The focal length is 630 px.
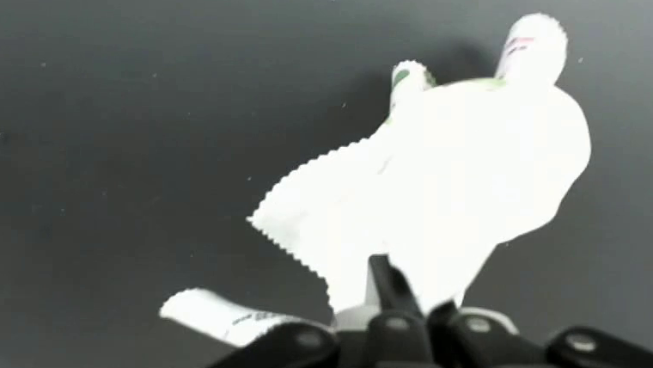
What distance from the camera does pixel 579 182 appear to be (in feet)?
1.276

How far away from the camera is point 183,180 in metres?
0.384

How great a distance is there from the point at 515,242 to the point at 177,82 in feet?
0.746

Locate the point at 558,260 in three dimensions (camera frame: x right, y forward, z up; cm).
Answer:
(14.5, 40.2, -4.9)

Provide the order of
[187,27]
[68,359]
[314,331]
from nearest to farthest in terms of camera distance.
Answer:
[314,331] → [187,27] → [68,359]

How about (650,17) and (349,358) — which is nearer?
(349,358)

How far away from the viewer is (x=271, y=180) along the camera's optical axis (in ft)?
1.264

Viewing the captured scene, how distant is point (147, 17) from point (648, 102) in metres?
0.289

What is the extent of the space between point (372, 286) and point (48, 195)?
0.297 meters

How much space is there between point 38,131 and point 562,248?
330 millimetres

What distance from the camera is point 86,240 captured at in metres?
0.394

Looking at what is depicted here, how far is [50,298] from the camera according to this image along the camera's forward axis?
0.405 metres

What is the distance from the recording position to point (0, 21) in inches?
14.04

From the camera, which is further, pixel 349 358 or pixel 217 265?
pixel 217 265

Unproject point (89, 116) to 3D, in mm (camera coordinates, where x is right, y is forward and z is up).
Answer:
(-142, 372, 40)

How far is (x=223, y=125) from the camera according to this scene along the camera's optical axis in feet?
1.230

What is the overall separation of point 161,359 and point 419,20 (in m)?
0.273

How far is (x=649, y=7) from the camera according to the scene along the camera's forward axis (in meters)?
0.362

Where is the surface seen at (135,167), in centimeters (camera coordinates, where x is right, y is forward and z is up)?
(-11.7, 38.1, 1.0)

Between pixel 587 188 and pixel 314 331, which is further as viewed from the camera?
pixel 587 188

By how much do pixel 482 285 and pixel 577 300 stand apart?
0.062m

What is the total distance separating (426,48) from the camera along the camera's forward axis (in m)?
0.365

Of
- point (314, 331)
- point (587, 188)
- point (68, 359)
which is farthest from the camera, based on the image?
point (68, 359)
